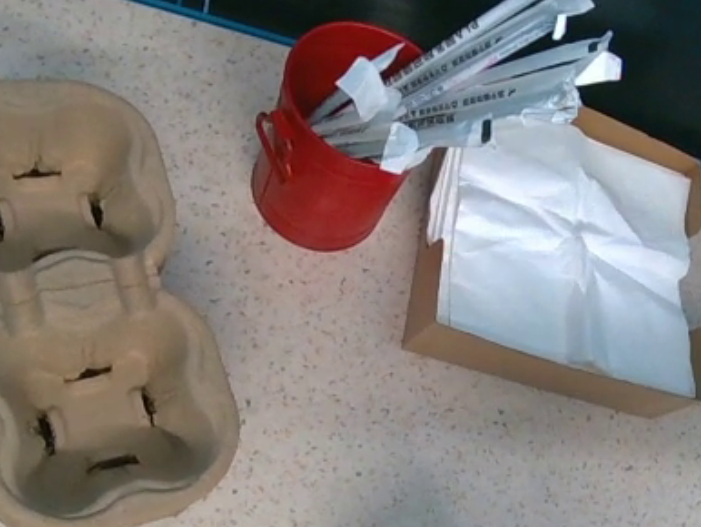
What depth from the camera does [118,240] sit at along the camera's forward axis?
384 millimetres

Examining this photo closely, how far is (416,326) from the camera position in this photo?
0.45 m

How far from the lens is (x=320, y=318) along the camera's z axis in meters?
0.46

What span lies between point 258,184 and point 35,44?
166mm

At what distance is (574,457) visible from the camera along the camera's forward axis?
474 millimetres

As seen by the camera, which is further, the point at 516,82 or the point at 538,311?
the point at 538,311

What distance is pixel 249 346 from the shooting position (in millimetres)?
442

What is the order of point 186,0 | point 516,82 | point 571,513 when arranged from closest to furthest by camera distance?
point 516,82
point 571,513
point 186,0

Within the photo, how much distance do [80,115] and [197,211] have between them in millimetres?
108

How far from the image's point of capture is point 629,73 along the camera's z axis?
0.56 m

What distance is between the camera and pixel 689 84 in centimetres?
56.6

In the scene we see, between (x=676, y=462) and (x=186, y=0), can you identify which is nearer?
(x=676, y=462)

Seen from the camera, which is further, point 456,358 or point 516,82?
point 456,358

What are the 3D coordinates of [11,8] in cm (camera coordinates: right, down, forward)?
(-21.3, -16.1, 48.9)

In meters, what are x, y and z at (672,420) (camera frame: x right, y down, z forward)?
(0.247, 0.120, 0.509)

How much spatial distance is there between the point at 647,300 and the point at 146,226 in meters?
0.34

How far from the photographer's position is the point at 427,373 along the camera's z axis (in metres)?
0.47

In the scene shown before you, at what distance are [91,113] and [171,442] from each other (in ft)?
0.55

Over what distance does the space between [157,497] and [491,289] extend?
0.799 ft

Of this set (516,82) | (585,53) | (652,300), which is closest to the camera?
(585,53)

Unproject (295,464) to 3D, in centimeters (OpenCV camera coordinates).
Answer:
(-3.2, 12.0, 42.1)

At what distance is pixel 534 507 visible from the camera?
1.479 ft

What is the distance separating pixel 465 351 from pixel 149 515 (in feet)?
0.72
